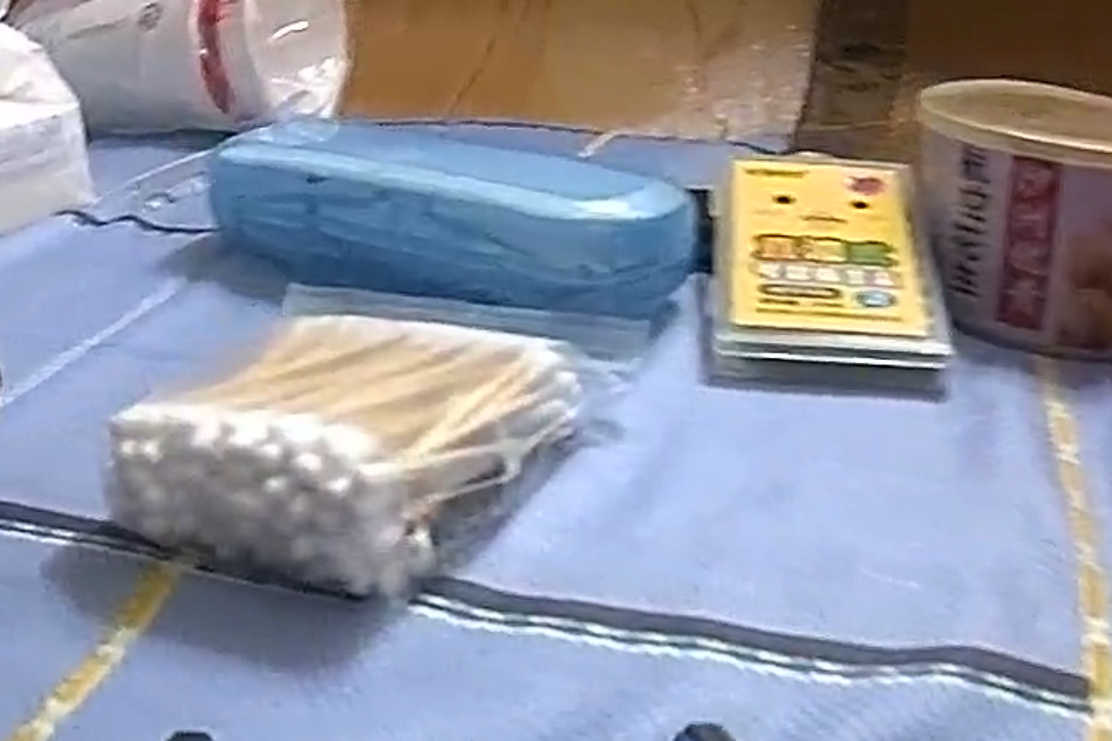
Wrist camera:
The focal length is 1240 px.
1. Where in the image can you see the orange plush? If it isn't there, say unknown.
unknown
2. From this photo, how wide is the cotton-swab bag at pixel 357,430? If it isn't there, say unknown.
69 millimetres
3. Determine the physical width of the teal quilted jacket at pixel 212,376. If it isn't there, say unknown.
unknown
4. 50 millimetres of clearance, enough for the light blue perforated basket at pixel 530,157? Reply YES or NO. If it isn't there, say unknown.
unknown
